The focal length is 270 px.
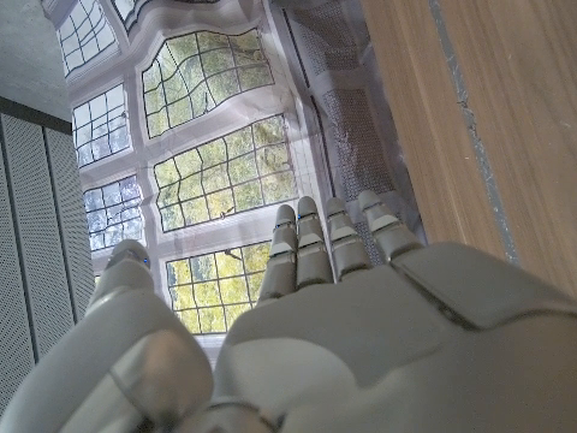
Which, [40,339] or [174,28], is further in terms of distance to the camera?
[40,339]

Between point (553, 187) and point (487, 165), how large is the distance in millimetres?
77

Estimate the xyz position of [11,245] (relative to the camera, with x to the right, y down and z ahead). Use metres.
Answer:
(-1.217, 0.119, 1.077)

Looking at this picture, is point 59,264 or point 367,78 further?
point 59,264

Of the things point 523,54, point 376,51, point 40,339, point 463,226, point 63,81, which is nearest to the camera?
point 523,54

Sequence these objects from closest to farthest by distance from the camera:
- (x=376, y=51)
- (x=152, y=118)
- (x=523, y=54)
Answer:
1. (x=523, y=54)
2. (x=376, y=51)
3. (x=152, y=118)

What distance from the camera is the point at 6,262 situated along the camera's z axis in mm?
1047

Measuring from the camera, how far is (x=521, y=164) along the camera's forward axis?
9.30 inches

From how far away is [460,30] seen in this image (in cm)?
27.0

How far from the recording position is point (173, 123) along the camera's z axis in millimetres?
616

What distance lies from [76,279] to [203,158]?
1232 millimetres

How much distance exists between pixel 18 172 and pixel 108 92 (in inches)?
37.14

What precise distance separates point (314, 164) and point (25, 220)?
1424 millimetres

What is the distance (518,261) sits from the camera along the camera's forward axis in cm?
27.1

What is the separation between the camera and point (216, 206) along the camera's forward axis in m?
0.574

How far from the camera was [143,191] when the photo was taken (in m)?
0.651

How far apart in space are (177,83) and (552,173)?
653 millimetres

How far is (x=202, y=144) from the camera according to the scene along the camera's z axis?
1.918ft

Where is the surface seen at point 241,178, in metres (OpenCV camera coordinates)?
(-0.102, -0.072, 0.554)

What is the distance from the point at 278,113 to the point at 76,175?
1.519 meters

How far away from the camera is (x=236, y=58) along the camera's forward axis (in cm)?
56.4

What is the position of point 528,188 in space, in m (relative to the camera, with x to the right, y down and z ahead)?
(0.193, -0.021, 0.234)

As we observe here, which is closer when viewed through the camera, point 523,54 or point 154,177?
point 523,54
